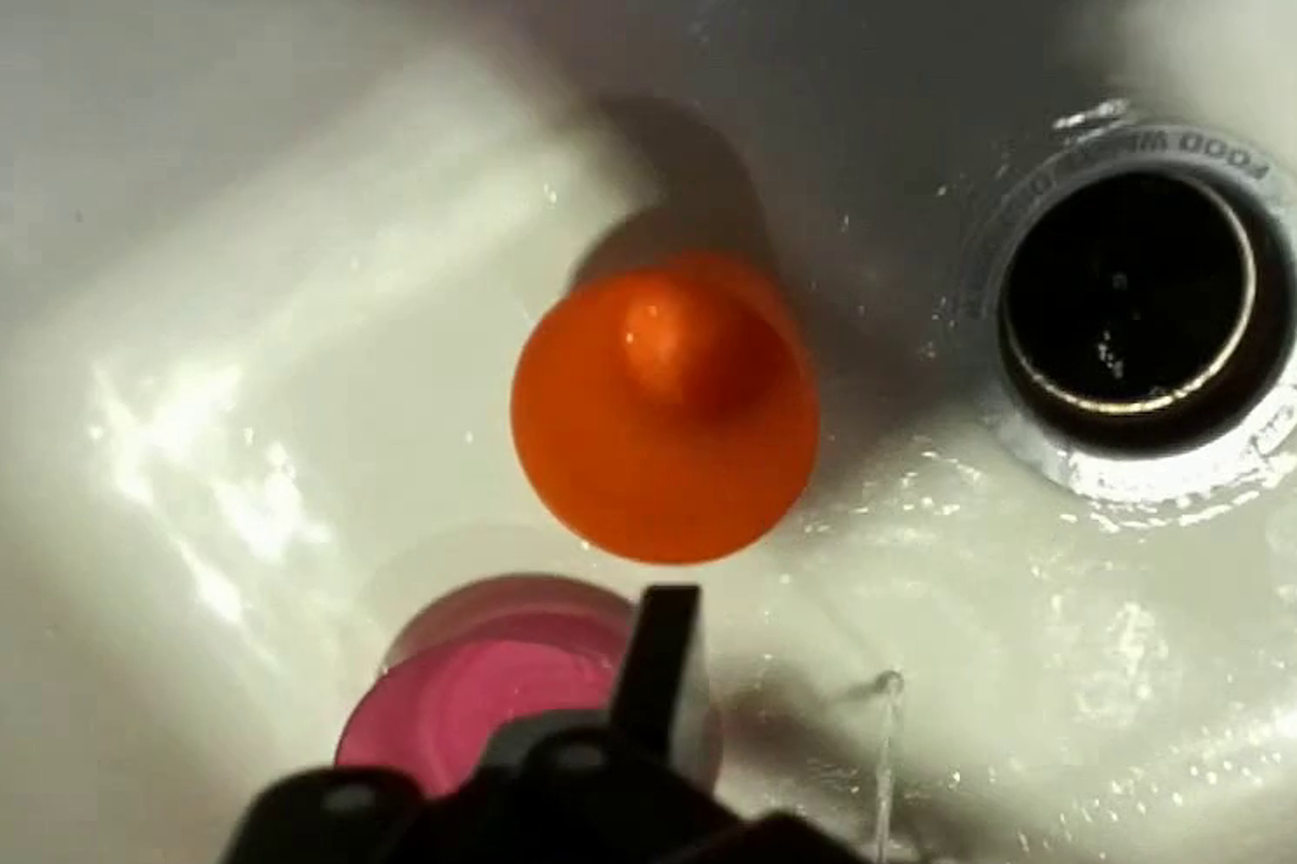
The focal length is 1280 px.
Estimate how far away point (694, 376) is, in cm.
31.8
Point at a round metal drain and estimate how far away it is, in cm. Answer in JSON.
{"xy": [1151, 277], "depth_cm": 38.3}
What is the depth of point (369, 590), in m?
0.43
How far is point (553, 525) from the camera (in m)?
0.42
